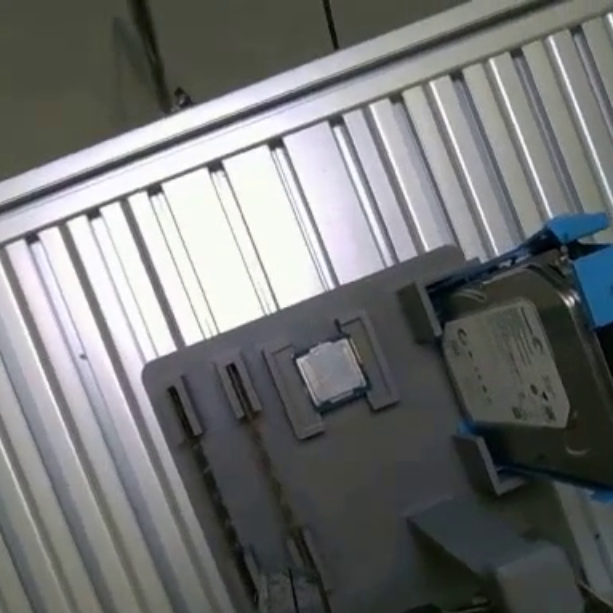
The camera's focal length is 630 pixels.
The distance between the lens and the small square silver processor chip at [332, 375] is 37cm.
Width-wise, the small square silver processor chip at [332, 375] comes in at 3cm.
